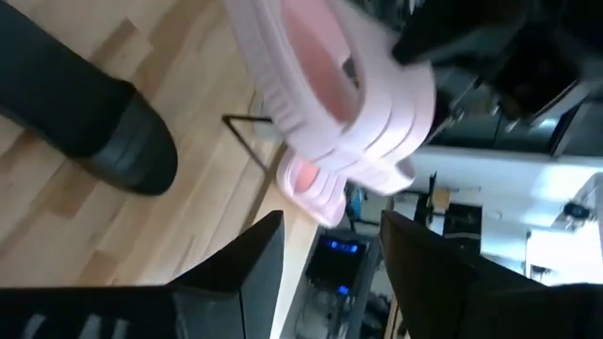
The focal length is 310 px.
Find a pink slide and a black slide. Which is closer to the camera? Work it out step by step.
Pink slide: at (352, 128), depth ≈ 14.9 cm
Black slide: at (85, 109), depth ≈ 30.6 cm
Compare the depths: 14.9 < 30.6
Closer: pink slide
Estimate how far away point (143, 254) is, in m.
0.423
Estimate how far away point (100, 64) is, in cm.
34.4
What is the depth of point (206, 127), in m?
0.501
